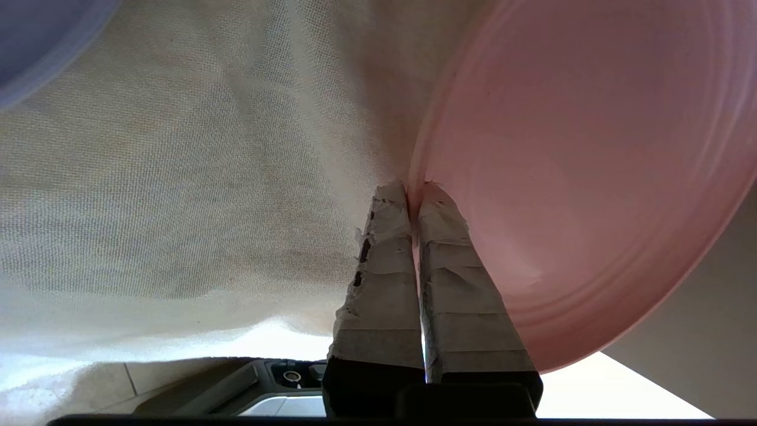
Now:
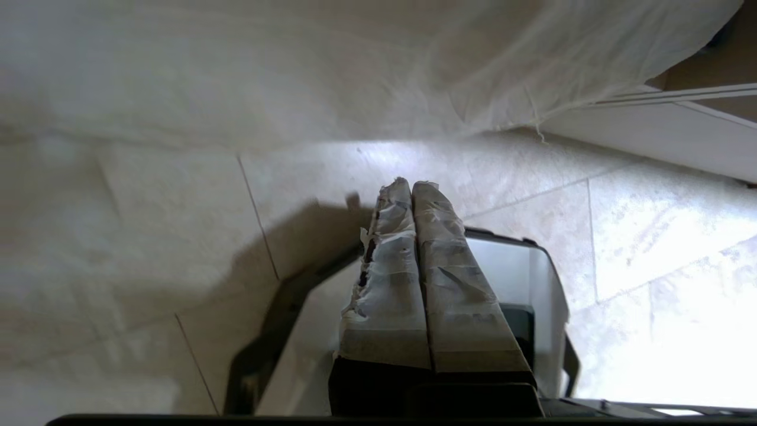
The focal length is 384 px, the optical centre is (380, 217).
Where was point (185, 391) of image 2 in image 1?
out of view
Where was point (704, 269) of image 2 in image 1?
hidden
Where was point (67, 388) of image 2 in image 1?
out of view
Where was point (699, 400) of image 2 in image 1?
out of view
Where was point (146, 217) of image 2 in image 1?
out of view
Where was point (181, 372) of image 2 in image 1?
out of view
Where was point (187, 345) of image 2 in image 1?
out of view
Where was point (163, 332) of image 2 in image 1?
out of view
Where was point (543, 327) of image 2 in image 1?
out of view
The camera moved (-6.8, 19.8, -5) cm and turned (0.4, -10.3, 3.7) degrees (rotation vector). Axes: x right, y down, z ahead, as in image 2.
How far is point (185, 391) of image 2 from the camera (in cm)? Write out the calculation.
Match in image 1: out of view, so can't triangulate
Estimated depth ~ 71.4 cm
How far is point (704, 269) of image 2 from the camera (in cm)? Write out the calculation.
Match in image 1: hidden, so can't triangulate
Estimated depth ~ 110.0 cm
